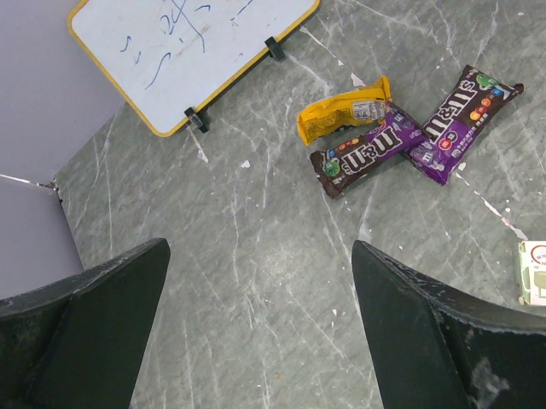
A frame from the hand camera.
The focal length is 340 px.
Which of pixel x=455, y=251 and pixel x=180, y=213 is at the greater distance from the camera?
pixel x=180, y=213
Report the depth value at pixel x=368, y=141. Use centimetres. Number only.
35.8
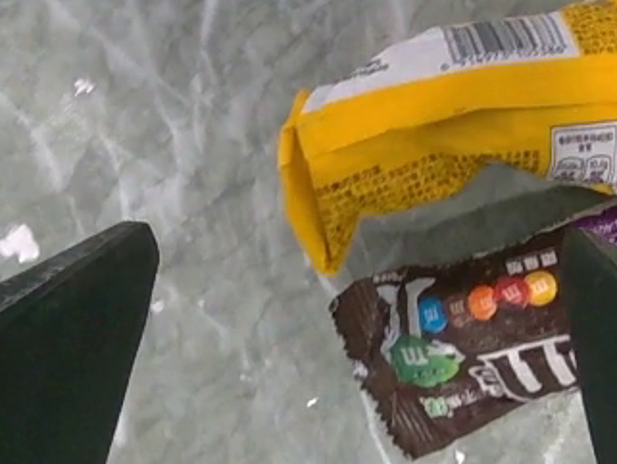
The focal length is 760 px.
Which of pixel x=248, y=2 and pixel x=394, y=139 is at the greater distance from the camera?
pixel x=248, y=2
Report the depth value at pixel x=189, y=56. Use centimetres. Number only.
21.9
